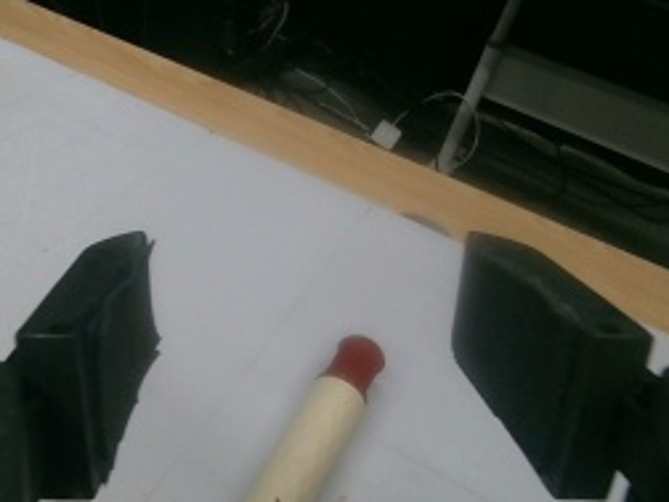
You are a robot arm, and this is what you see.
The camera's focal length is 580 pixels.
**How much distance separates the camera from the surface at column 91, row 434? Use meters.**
0.069 m

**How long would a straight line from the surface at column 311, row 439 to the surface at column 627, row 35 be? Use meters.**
1.469 m

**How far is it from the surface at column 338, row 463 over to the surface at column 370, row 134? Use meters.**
1.608 m

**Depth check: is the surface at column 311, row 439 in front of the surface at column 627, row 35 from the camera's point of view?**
yep

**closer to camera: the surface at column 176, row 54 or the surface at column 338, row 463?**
the surface at column 338, row 463

